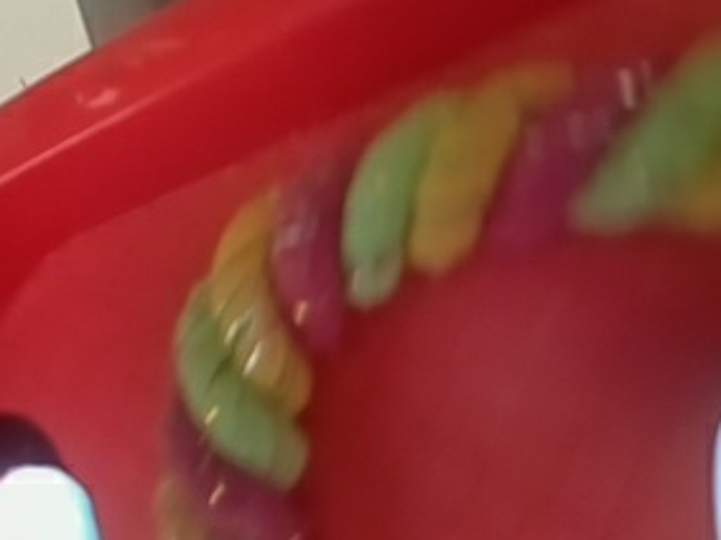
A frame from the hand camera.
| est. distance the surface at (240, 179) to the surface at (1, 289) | 42 mm |
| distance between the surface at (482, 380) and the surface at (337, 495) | 23 mm |
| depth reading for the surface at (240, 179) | 107 mm |
